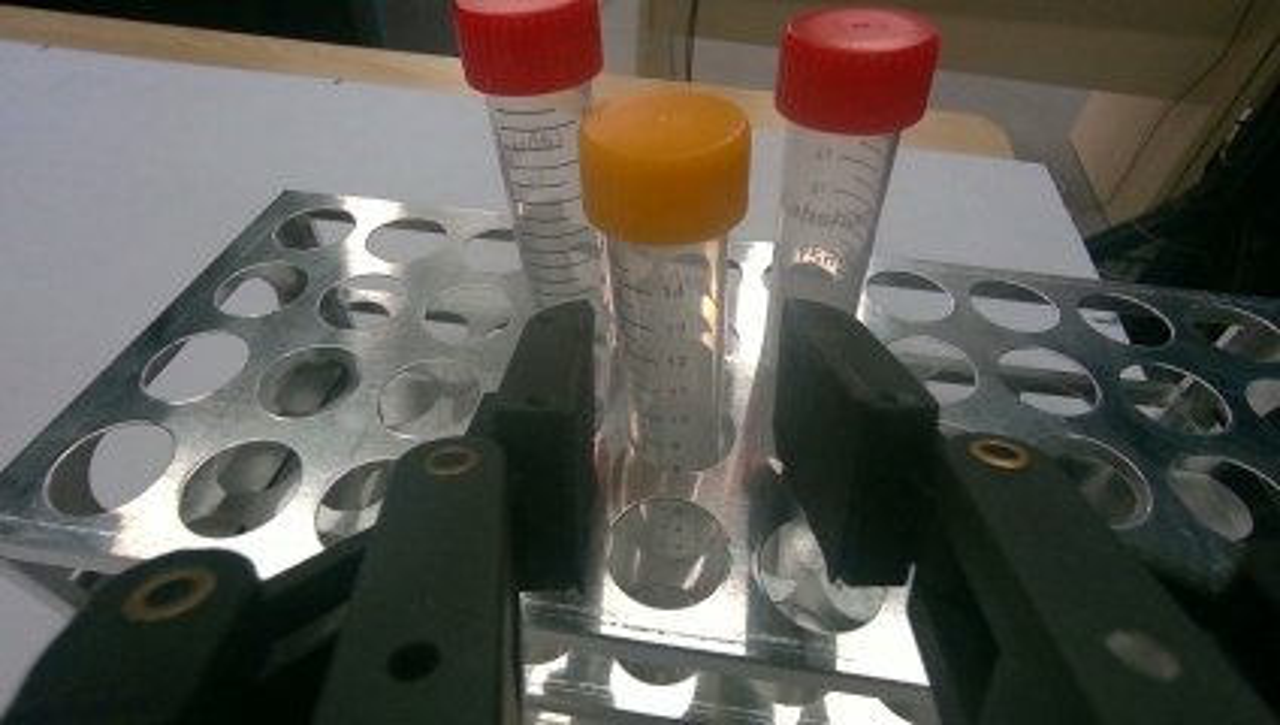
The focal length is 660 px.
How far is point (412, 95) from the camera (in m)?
0.38
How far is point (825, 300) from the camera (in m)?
0.10
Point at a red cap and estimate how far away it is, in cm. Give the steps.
Pixel: (858, 52)
Opposite edges: (779, 61), (932, 78)
Span in pixels = sqrt((932 - 779)^2 + (78 - 61)^2) = 154 px
Real span: about 2.0 cm
Depth = focal length * real span / span in pixels = 660 * 2.0 / 154 = 8.6 cm
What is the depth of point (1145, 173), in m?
1.33
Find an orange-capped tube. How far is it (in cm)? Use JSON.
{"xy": [689, 200], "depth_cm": 6.9}
